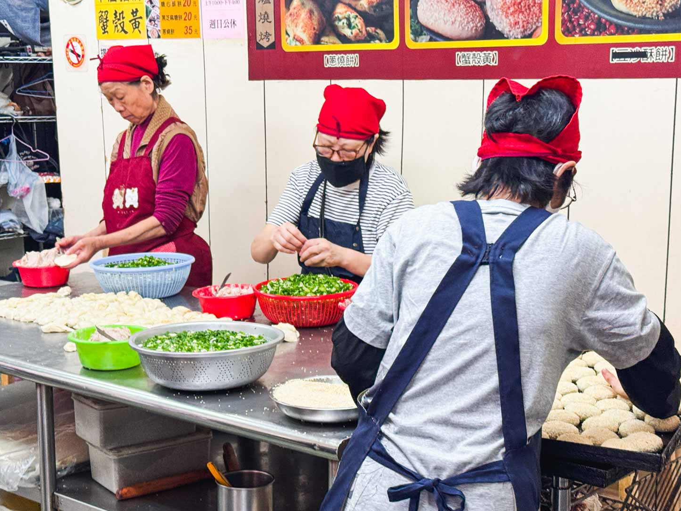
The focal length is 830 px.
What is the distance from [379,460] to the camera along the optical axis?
169cm

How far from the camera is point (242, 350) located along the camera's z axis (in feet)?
7.24

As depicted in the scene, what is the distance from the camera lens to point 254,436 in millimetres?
2060

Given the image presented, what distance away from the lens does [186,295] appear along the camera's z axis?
3.42 m

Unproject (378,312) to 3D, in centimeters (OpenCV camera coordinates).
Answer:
(8, 12, 170)

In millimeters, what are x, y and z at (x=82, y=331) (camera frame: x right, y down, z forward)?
(-809, 238, 2606)

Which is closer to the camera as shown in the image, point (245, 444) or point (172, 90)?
point (245, 444)

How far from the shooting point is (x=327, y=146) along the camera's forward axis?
3195 mm

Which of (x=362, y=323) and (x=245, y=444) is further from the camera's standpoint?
(x=245, y=444)

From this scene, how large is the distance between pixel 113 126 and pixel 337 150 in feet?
7.47

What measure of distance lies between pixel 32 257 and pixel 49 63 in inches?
139

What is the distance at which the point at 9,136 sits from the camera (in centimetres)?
643

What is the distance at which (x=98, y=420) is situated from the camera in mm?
2584

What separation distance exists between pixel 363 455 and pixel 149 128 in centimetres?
242

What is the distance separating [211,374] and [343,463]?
1.87 feet

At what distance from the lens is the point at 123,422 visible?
2.62m

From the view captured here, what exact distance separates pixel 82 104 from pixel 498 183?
3.97 metres

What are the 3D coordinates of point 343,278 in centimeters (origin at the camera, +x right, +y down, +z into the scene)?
(1, 9, 321)

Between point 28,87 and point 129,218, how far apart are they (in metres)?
3.35

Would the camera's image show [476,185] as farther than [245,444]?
No

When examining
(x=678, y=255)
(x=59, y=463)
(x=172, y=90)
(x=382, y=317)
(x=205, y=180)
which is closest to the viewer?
(x=382, y=317)

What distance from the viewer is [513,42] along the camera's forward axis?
11.2ft

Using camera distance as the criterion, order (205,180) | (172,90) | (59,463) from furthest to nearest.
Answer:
(172,90) > (205,180) > (59,463)
